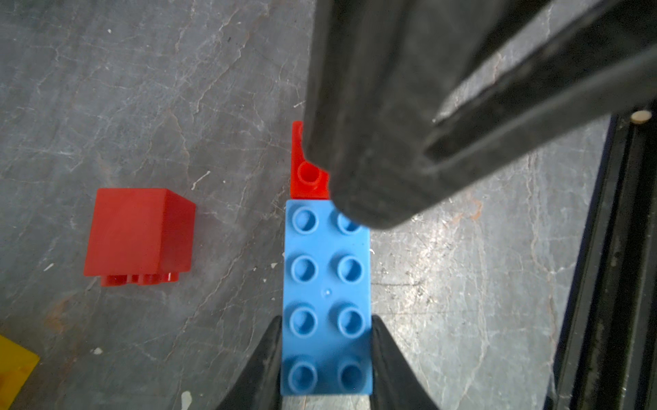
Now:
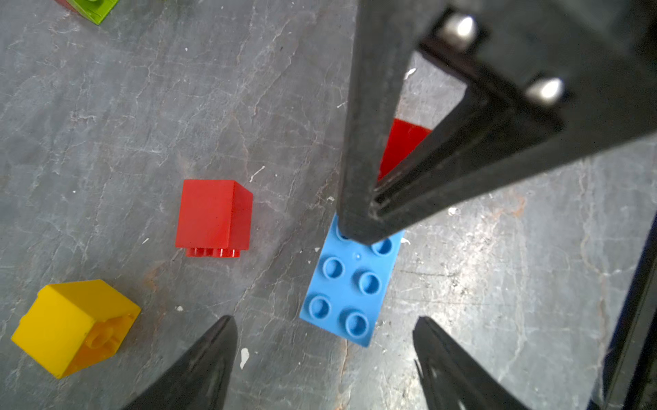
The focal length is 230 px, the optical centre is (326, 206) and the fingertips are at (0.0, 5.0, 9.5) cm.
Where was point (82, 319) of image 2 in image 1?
out of view
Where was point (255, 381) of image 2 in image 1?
out of view
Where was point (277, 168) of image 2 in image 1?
[225, 173]
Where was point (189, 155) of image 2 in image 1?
[112, 158]
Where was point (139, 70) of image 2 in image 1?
[43, 51]
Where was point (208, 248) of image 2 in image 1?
[131, 273]
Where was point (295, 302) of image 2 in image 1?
[248, 328]
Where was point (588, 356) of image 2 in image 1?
[542, 354]
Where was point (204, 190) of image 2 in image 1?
[124, 201]
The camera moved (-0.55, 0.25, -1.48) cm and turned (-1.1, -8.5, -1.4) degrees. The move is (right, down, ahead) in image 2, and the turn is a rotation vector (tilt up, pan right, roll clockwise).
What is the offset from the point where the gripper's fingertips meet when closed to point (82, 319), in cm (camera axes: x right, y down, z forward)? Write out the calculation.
In image 1: out of view, so can't triangulate
Depth ≈ 12.8 cm
Right of the camera ≈ -13.6 cm
Down from the camera ≈ 5.9 cm
Offset = (right, down, depth) - fingertips = (-13.6, 5.9, 12.8) - (0.0, 5.0, 9.5) = (-13.6, 0.9, 3.3) cm
Between the fingers? no
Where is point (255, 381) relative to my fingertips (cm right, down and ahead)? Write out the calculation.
In image 1: out of view, so can't triangulate
Depth ≈ 14.5 cm
Right of the camera ≈ -4.5 cm
Down from the camera ≈ 10.3 cm
Offset = (right, down, depth) - fingertips = (-4.5, 10.3, 14.5) - (0.0, 5.0, 9.5) = (-4.5, 5.3, 5.0) cm
Between the fingers? no
